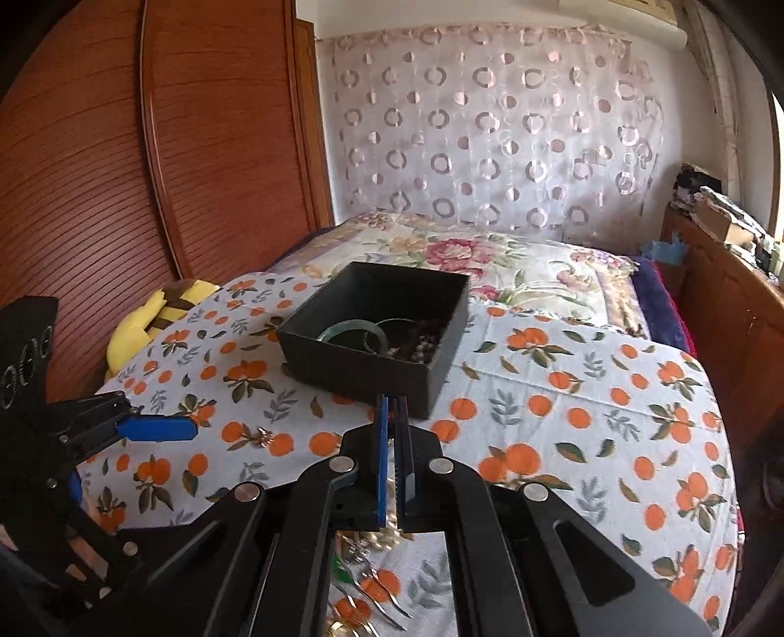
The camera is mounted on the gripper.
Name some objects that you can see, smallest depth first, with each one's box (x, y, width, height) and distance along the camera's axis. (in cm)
black box: [277, 262, 192, 156]; 31.9 cm
yellow plush toy: [106, 279, 114, 101]; 53.4 cm

